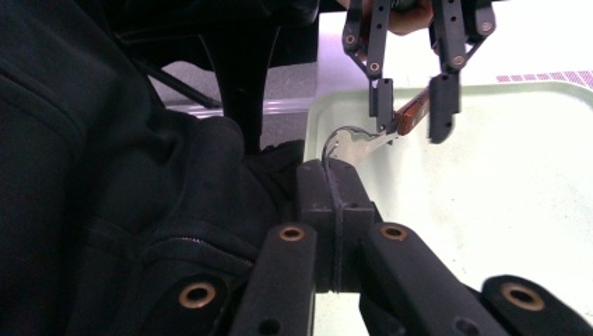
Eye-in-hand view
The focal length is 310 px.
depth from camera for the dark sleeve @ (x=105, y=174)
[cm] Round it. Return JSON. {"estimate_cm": 24}
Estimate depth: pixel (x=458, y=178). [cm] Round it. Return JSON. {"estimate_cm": 25}
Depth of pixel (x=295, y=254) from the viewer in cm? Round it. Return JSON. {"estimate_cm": 7}
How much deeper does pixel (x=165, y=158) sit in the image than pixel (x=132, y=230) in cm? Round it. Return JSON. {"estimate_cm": 8}
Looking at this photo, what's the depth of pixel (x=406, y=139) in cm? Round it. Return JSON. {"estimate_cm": 29}
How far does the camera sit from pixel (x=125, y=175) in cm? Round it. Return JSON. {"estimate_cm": 25}
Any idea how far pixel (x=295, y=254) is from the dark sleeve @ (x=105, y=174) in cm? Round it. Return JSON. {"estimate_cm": 23}
